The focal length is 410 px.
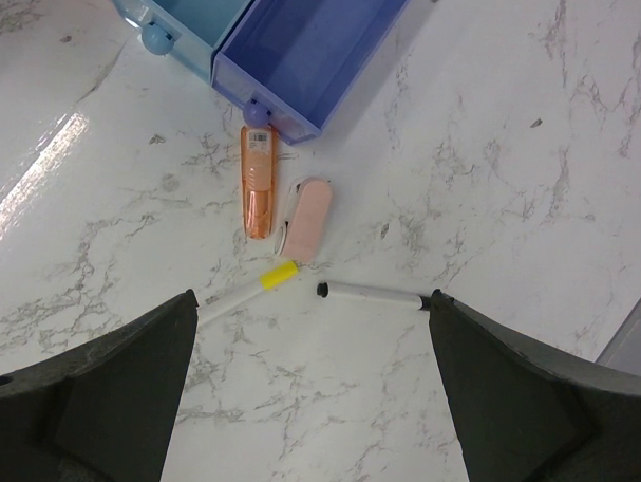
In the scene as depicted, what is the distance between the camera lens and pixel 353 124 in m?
0.333

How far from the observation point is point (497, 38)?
1.172 feet

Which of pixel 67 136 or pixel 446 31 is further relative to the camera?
pixel 446 31

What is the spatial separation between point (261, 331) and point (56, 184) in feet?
0.601

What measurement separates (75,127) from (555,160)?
15.88 inches

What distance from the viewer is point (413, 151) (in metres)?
0.349

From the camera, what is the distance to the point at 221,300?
315 mm

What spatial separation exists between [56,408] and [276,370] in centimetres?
28.1

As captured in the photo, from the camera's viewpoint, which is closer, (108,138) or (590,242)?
(108,138)

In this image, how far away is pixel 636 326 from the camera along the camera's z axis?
444 mm

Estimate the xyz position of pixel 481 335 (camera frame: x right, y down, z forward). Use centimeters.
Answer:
(4.0, 2.4, 10.3)

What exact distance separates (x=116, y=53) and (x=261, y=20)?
104 mm

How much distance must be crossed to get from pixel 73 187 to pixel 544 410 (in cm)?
31.0

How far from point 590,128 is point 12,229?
0.493 metres

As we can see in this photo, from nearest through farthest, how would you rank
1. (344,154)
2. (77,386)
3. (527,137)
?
(77,386), (344,154), (527,137)

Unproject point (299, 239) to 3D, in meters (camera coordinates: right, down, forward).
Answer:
(-0.015, -0.001, 0.299)

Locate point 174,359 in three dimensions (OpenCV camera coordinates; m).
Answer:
(-0.045, 0.037, 0.126)

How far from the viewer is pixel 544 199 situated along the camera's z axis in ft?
1.270

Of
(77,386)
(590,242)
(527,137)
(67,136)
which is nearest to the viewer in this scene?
(77,386)

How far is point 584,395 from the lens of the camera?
64mm

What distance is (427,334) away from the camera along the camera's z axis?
372 millimetres

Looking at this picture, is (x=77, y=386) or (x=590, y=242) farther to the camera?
(x=590, y=242)

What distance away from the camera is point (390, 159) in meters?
0.344
